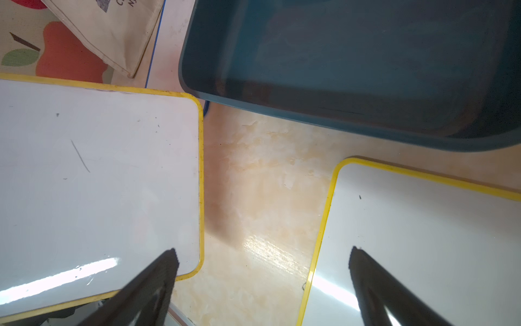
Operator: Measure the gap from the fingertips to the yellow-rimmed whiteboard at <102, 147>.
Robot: 7.3 inches
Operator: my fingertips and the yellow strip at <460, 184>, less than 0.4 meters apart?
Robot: yes
